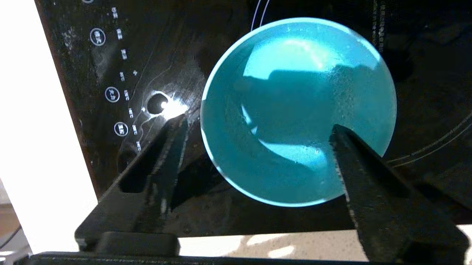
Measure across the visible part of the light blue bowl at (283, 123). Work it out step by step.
Physical size ≈ 11.4 cm
Opposite edges: (226, 179), (367, 41)
Size in pixels = √((367 − 226)² + (179 − 41)²) = 197 px
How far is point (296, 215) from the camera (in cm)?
22.3
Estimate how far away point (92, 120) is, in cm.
20.7
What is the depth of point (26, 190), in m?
0.242
